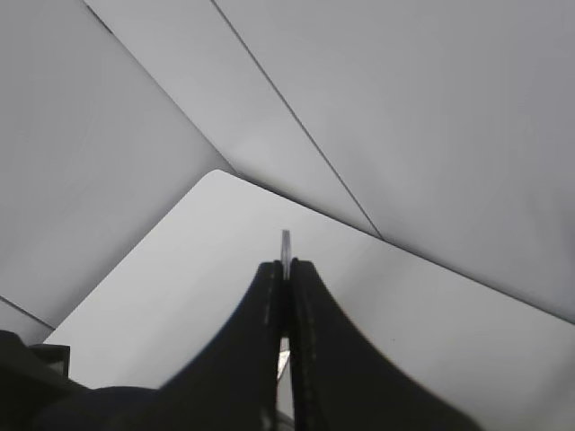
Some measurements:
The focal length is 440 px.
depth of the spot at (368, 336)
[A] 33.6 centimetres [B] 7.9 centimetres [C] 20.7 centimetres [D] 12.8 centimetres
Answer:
[A]
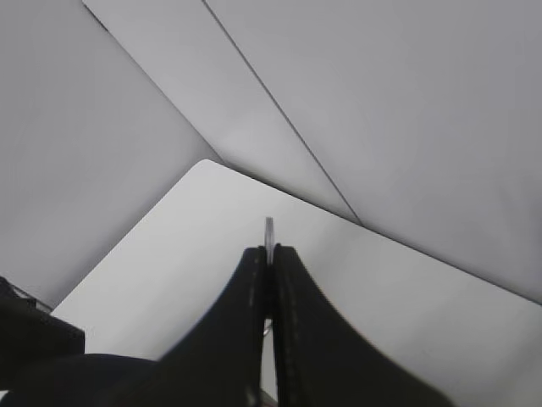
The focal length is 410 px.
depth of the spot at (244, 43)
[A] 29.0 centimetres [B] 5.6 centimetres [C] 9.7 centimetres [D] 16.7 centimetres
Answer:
[A]
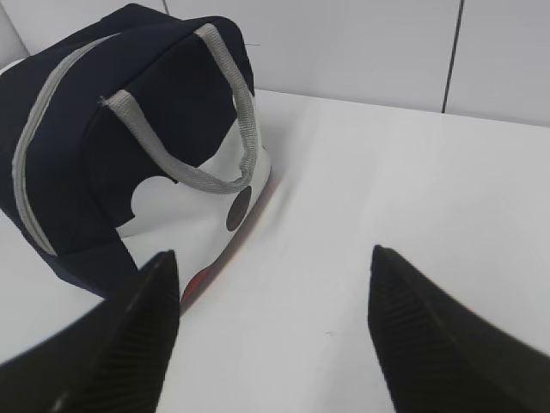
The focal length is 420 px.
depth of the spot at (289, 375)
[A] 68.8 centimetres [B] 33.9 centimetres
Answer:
[B]
